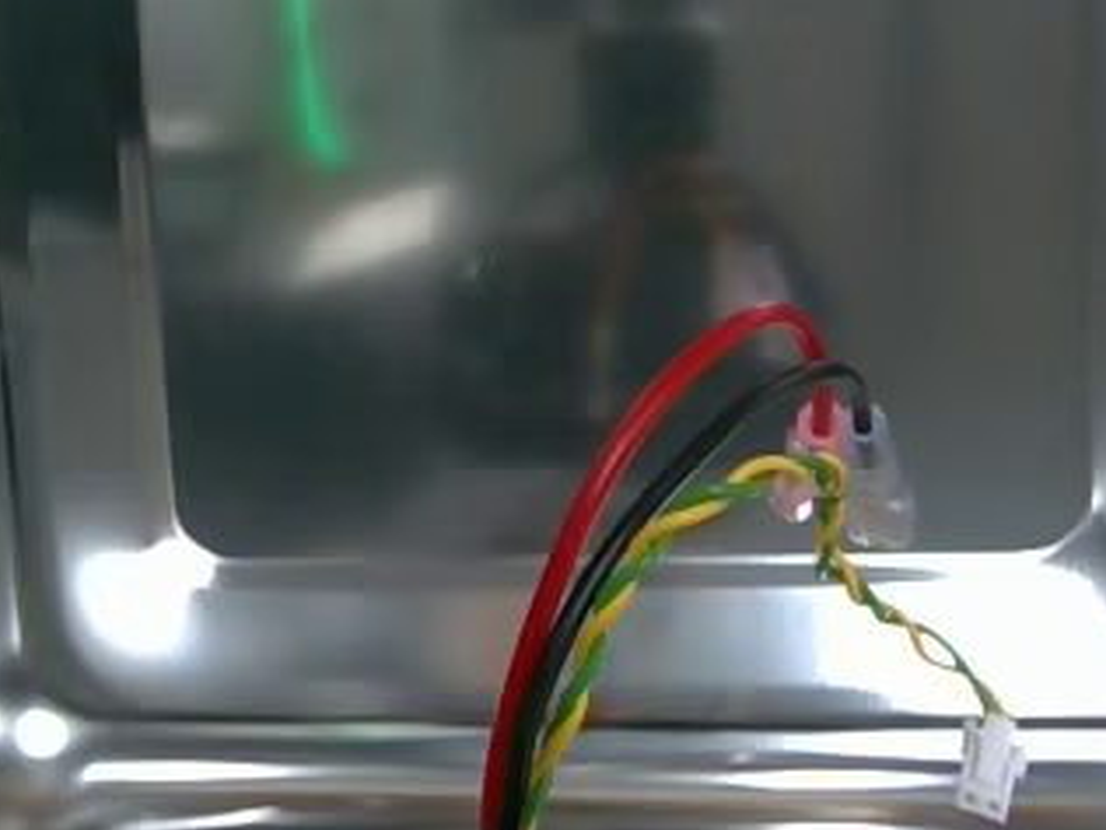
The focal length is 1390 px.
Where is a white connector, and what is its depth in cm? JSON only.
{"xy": [995, 754], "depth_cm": 21.7}
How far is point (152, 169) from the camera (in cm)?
21.8
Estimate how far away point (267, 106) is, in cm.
21.5
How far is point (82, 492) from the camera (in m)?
0.23
